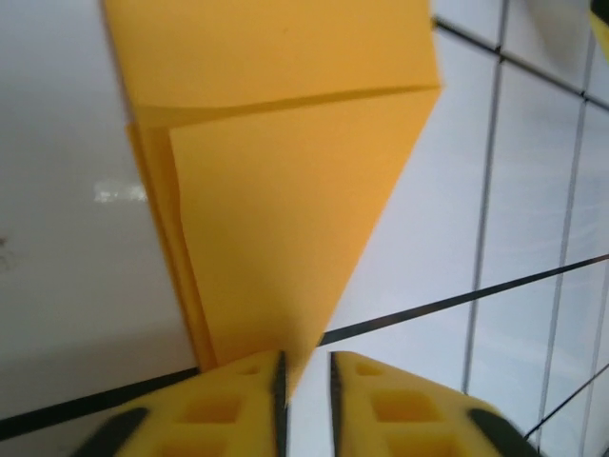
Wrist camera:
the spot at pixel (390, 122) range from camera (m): 0.12
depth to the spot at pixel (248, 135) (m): 0.09
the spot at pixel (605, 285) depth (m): 0.29
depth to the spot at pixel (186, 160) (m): 0.08
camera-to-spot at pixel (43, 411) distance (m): 0.07
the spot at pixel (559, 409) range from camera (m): 0.26
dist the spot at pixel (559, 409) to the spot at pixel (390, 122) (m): 0.26
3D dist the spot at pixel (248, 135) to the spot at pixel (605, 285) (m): 0.32
